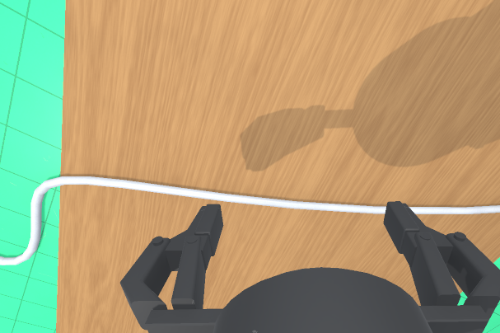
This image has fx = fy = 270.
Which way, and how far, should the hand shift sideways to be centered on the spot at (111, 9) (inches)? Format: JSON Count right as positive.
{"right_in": -3.7}
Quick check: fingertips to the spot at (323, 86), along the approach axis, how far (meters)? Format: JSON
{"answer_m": 0.040}
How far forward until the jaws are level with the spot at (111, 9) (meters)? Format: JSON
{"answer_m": 0.034}
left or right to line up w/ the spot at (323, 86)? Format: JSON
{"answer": "right"}
